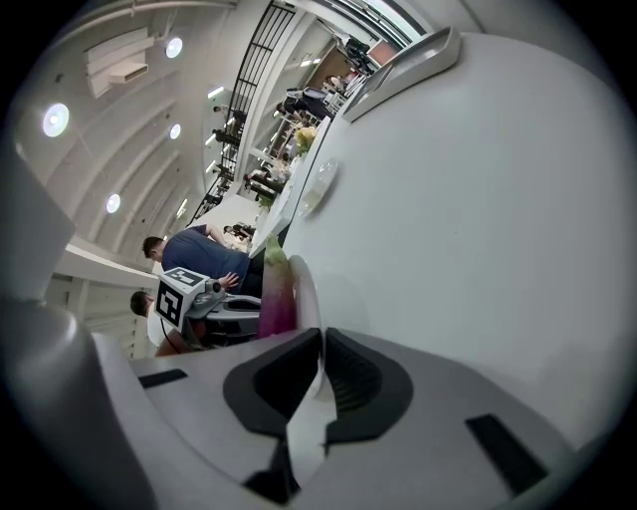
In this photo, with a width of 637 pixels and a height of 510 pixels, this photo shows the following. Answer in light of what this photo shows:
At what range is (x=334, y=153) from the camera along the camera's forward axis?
1.150ft

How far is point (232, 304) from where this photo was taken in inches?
8.71

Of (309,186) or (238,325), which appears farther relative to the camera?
(309,186)

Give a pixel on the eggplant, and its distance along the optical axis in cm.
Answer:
(275, 295), 14.3 cm

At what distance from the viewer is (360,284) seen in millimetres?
134

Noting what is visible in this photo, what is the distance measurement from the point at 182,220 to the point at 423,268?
7.24 meters

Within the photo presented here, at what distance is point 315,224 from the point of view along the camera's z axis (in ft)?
0.92

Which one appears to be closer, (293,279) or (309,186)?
(293,279)

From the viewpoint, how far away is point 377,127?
0.21m

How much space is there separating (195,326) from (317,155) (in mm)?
642

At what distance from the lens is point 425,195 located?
0.339ft

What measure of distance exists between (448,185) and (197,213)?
6.68 m

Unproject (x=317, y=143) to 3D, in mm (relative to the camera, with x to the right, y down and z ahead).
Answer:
(-20, -500, 588)

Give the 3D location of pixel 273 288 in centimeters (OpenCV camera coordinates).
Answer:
(-4.9, 3.4, 14.6)

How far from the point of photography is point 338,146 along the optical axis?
0.34m

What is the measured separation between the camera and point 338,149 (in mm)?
333

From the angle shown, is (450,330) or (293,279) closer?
(450,330)

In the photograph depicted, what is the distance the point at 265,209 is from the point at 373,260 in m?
1.04
